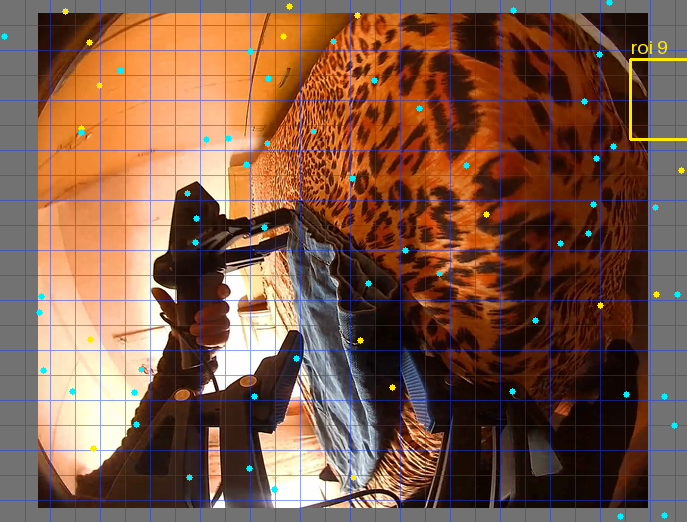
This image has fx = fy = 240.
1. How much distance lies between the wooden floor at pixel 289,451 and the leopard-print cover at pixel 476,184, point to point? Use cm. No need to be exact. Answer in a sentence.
The straight-line distance between the wooden floor at pixel 289,451 and the leopard-print cover at pixel 476,184 is 348 centimeters.
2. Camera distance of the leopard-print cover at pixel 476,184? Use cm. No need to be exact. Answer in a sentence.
From where the picture was taken, the leopard-print cover at pixel 476,184 is about 6 centimeters away.
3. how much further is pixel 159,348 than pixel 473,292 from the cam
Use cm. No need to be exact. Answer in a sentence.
The difference in camera distance, pixel 159,348 minus pixel 473,292, is 175 centimeters.
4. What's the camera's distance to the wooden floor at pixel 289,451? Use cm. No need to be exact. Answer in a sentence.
The wooden floor at pixel 289,451 is at a depth of 242 centimeters.
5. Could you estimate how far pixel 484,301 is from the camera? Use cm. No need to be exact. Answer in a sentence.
The z-distance from the camera to pixel 484,301 is 8 centimeters.
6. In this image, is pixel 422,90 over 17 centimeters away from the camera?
No
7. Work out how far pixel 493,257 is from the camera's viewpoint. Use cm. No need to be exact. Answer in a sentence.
In this image, the depth of pixel 493,257 is roughly 7 centimeters.
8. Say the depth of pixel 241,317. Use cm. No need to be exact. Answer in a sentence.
The distance from the camera to pixel 241,317 is 209 centimeters.
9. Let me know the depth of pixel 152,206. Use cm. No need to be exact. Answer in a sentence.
Pixel 152,206 lies at roughly 146 centimeters from the camera.
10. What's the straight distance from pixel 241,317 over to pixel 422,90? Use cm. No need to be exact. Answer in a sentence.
From pixel 241,317 to pixel 422,90 it is 234 centimeters.
